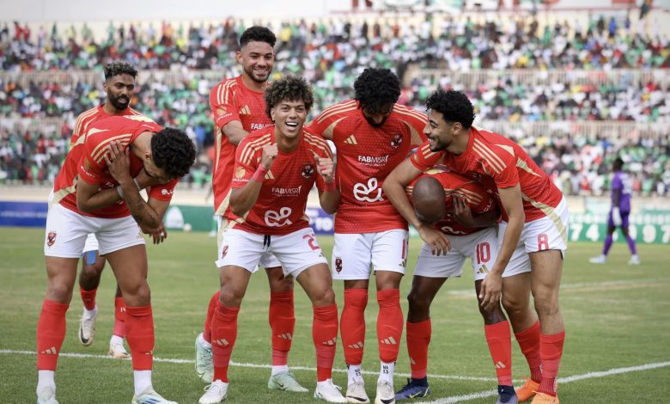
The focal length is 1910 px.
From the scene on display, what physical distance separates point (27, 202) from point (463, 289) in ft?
113

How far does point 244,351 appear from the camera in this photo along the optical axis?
20219mm

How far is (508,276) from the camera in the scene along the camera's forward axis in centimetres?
1530

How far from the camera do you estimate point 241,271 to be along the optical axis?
1529 cm

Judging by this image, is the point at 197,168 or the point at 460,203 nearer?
the point at 460,203

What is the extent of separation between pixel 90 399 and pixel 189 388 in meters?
1.40

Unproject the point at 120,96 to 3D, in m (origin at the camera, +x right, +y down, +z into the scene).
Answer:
(-1.94, -0.95, 17.37)

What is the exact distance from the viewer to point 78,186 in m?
14.0

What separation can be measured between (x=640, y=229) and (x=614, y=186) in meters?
13.7

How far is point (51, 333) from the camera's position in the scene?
46.5 feet

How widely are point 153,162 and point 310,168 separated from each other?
2.43 m

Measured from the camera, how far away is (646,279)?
37.7m

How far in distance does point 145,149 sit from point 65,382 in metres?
3.30

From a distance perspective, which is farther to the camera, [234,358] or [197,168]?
[197,168]

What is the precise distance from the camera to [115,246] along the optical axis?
14.7 metres

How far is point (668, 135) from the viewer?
72.8 m

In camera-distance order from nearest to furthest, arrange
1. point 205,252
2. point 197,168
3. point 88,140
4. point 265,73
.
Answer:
point 88,140, point 265,73, point 205,252, point 197,168

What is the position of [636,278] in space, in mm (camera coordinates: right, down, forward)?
(5984, 1528, 38062)

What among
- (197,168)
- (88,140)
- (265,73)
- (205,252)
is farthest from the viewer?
(197,168)

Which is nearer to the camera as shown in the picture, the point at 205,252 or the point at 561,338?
the point at 561,338

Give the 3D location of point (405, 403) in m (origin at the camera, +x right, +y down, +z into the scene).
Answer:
(0.56, 1.58, 15.05)

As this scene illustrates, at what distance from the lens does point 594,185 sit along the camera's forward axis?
226 ft

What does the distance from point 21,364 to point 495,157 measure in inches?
222
